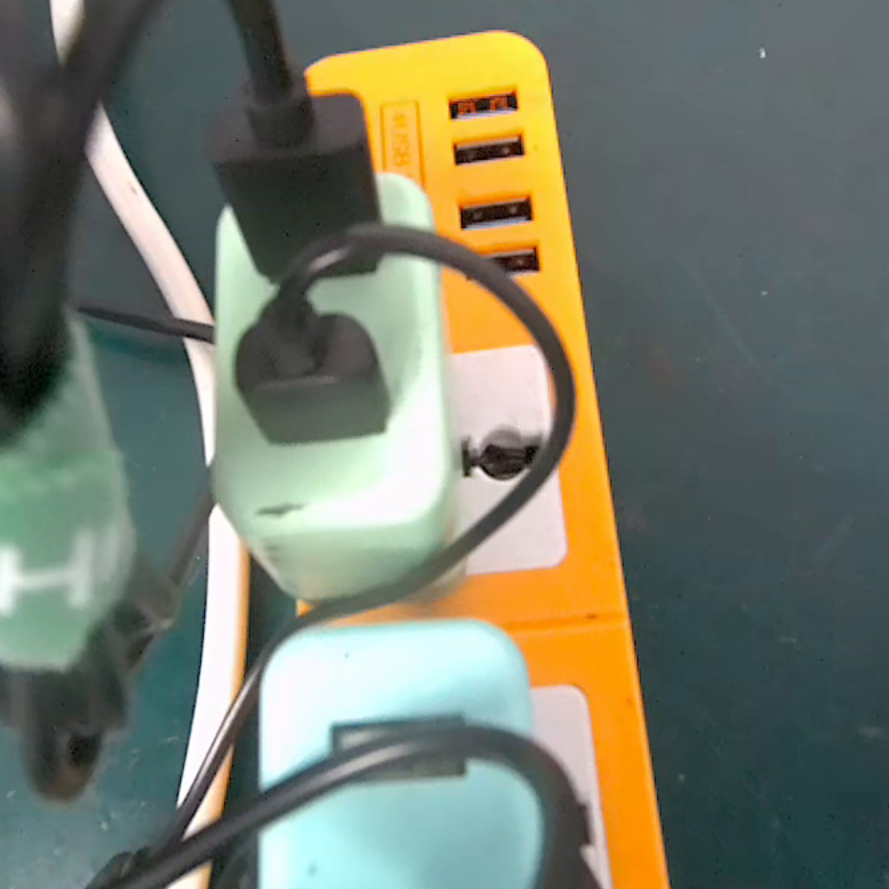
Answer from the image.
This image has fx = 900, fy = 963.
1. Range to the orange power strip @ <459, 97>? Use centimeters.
15.6 centimeters.
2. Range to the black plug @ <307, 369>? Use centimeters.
9.6 centimeters.
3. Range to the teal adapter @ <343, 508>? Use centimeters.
10.1 centimeters.
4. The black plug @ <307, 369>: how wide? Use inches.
0.6 inches.
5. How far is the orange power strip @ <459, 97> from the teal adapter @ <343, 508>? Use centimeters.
8.3 centimeters.
